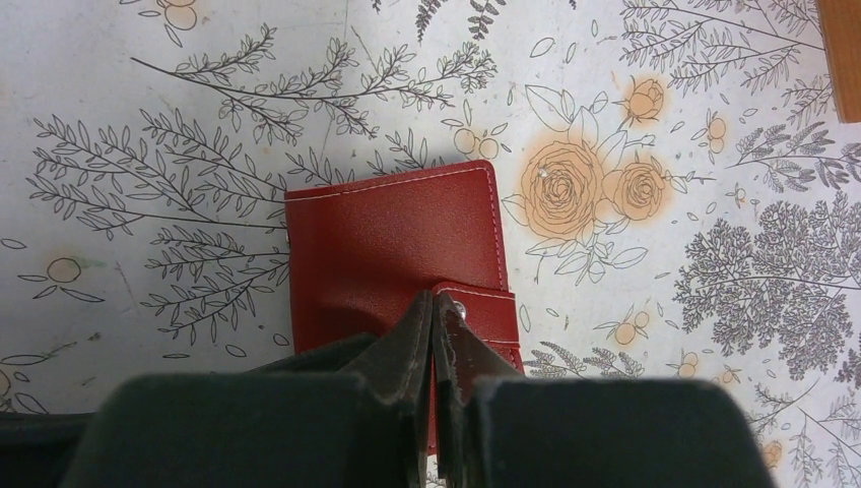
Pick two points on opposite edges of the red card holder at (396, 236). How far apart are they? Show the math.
Actual size ≈ 7.8 cm
Edges: (290, 290), (505, 264)
Size in pixels = √((505 - 290)² + (290 - 264)²) = 217 px
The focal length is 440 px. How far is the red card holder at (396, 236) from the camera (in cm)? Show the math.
Distance = focal length × actual size / size in pixels = 440 × 7.8 / 217 = 15.8 cm
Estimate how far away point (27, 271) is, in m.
0.133
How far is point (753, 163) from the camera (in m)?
0.217
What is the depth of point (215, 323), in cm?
15.1
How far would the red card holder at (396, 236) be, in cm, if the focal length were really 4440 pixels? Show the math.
Distance = focal length × actual size / size in pixels = 4440 × 7.8 / 217 = 159.6 cm
